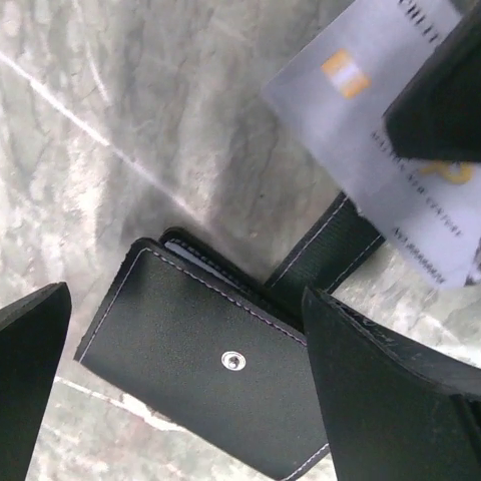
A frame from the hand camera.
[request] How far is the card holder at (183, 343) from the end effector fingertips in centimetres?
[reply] 2.2cm
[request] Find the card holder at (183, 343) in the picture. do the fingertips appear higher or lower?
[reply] higher
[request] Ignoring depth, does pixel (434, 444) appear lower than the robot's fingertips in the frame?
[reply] yes
